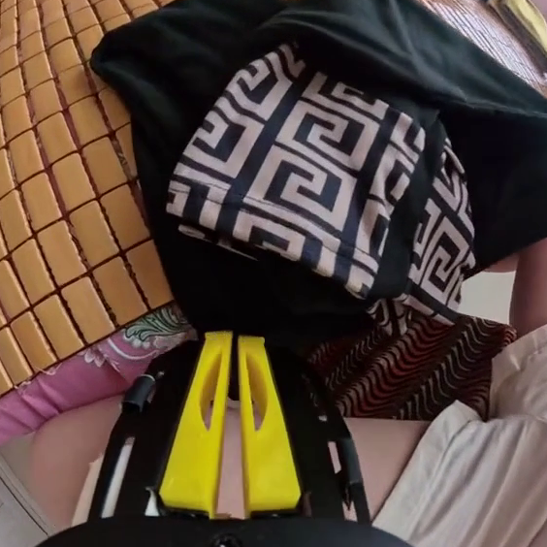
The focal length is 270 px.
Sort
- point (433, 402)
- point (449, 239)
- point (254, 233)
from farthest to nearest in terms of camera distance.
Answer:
point (433, 402), point (449, 239), point (254, 233)

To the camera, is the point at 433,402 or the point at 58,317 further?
the point at 433,402

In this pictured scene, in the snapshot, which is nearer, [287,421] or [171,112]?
[287,421]

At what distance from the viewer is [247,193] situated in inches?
5.36

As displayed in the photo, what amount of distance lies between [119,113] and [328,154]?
14.5cm

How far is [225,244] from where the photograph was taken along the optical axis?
157mm

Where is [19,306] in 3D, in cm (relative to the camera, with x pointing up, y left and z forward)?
(-1.3, 17.2, 13.4)

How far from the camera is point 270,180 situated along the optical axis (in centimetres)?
13.9

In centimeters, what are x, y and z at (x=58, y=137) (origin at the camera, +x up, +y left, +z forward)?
(10.8, 14.6, 14.7)

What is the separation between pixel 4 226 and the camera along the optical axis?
0.133m

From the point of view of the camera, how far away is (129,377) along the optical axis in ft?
0.563

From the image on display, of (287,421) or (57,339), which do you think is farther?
(57,339)

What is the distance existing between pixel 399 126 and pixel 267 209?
10.5 cm

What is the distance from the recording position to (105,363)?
0.163 m

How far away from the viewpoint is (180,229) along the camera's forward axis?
0.490 ft

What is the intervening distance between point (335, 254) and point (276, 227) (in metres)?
0.032

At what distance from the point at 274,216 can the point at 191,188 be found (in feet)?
0.143

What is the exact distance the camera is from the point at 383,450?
0.594 ft

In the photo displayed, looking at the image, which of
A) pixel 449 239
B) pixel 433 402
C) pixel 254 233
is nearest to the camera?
pixel 254 233

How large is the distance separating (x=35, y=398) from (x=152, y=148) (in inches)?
8.27

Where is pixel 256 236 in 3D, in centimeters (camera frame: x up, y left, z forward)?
(1.8, 0.8, 13.3)

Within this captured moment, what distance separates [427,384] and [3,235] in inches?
19.06

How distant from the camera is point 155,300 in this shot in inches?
6.42
